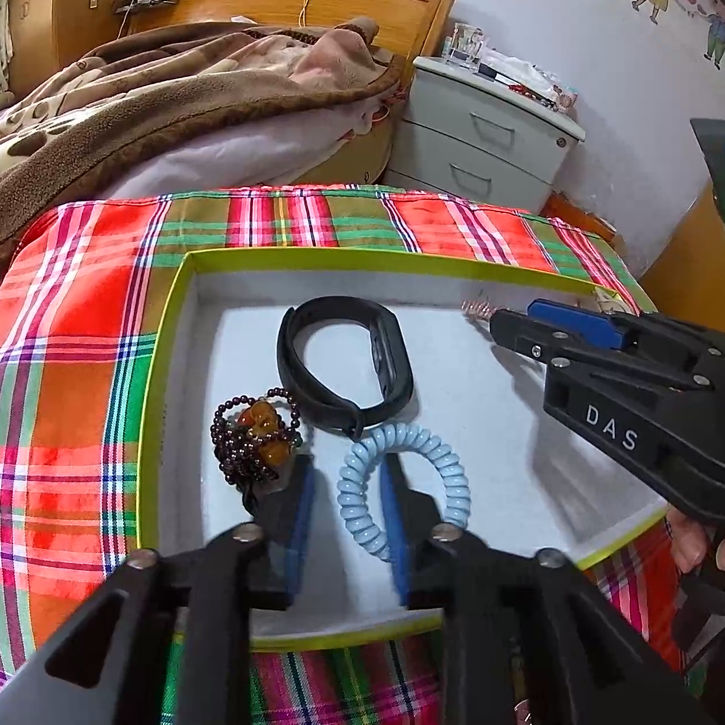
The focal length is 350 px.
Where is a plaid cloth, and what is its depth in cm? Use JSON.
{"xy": [70, 358], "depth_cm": 13.1}
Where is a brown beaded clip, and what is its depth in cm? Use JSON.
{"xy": [256, 444], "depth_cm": 11.0}
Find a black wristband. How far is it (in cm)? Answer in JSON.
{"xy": [322, 408], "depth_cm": 12.9}
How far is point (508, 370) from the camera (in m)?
0.175
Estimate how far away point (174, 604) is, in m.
0.063
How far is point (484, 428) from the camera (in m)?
0.153
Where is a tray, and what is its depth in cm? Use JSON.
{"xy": [542, 487], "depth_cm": 14.2}
